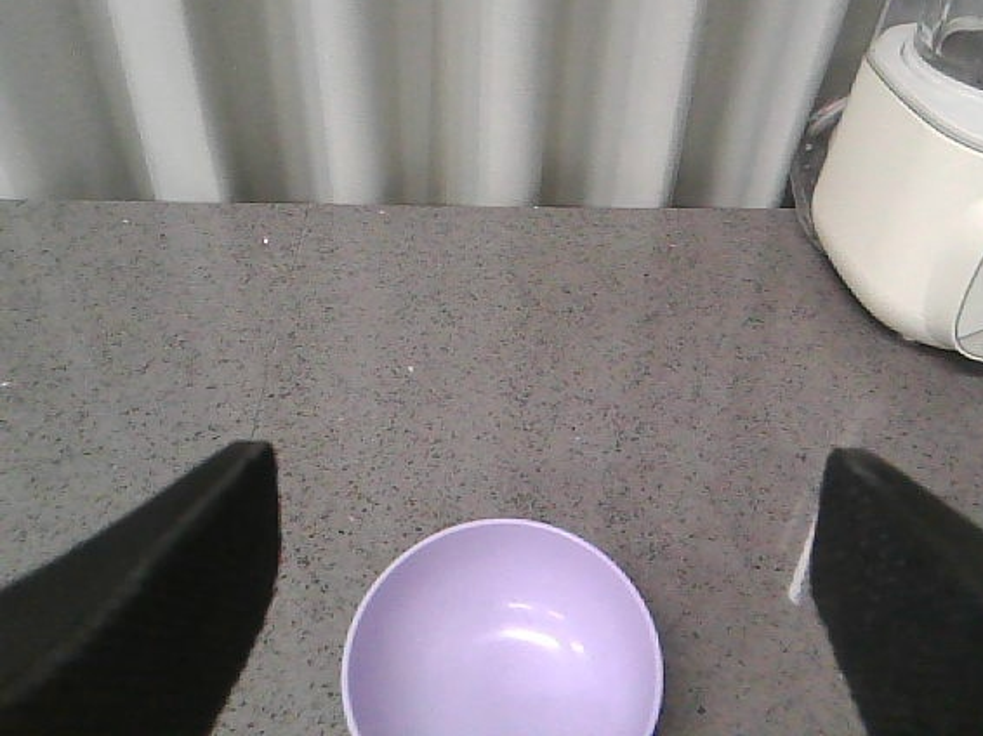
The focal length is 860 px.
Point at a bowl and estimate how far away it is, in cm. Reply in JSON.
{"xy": [504, 627], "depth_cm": 41.6}
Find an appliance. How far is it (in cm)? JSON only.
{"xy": [963, 202], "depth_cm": 52.9}
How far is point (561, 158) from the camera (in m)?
0.751
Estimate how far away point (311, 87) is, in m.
0.670
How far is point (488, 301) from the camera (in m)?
0.634
